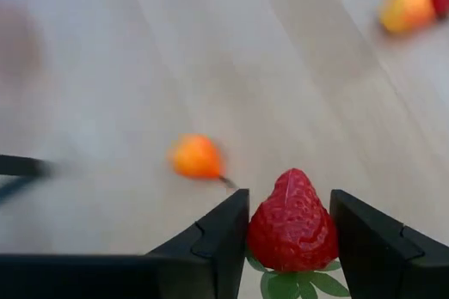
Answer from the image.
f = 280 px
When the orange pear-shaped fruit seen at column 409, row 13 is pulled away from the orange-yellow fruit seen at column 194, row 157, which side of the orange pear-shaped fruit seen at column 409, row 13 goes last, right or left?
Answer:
left
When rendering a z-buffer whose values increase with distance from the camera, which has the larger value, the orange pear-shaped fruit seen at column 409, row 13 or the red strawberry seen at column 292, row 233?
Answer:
the orange pear-shaped fruit
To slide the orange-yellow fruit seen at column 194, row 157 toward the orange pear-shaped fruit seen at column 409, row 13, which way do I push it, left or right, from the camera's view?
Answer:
right
